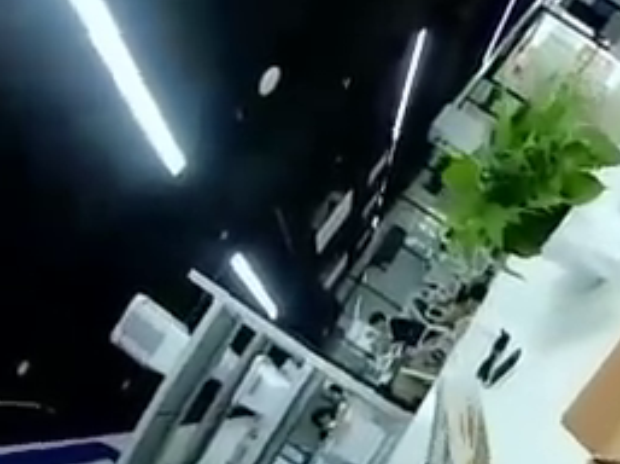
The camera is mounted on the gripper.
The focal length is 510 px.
Report the point-to-point distance between the surface at (34, 68) and the surface at (145, 15).
Answer: About 0.61 m.
Report the point-to-point distance between the surface at (382, 8) and the surface at (382, 312).
Answer: About 3.42 m.
Report the point-to-point distance between the surface at (61, 209) and the surface at (585, 59).
Answer: About 5.15 m.
Guess how far the surface at (61, 209) is from the lens.
Answer: About 2.45 m.
How far from the camera would you say the surface at (585, 59) is?
Answer: About 4.79 m.
The surface at (145, 15) closer than 4 m to the lens?
Answer: Yep.
